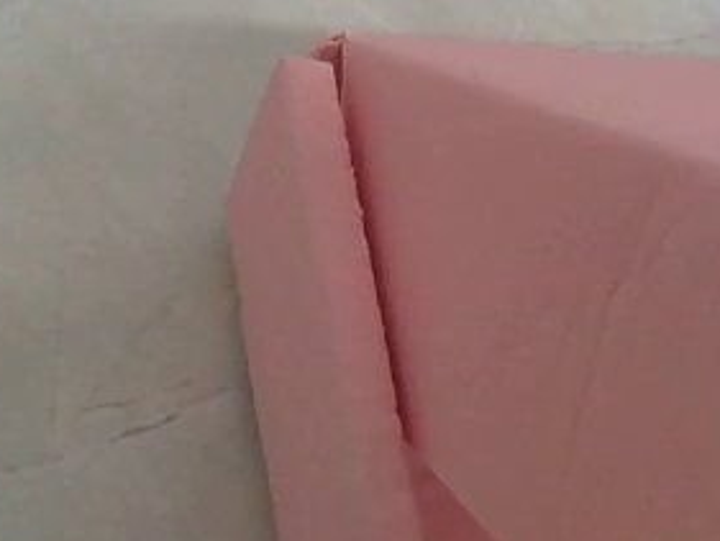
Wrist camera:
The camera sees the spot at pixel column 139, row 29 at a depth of 169 mm.
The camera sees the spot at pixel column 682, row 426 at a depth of 71 mm.
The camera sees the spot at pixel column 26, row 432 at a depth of 136 mm.
